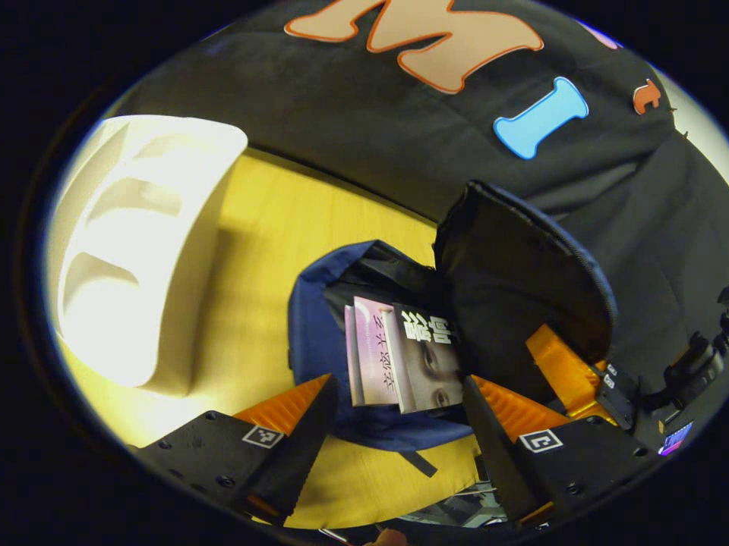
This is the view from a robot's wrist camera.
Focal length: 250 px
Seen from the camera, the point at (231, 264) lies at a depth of 0.32m.
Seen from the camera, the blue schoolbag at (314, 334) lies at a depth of 0.29m.
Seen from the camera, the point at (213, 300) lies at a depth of 0.28m.
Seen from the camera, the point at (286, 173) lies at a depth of 0.46m.
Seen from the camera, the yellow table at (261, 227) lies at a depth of 0.38m.
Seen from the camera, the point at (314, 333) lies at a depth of 0.29m.
